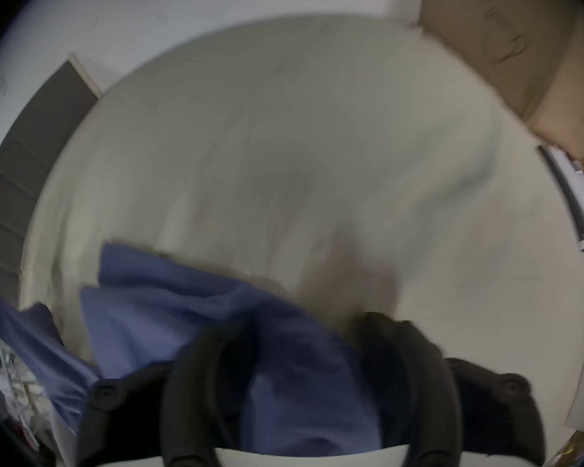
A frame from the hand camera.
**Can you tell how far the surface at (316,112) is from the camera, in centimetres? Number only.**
13.8

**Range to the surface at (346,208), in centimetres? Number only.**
10.7

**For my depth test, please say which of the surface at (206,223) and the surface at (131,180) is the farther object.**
surface at (131,180)

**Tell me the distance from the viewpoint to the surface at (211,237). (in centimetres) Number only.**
11.3

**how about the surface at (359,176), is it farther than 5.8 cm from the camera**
Yes.

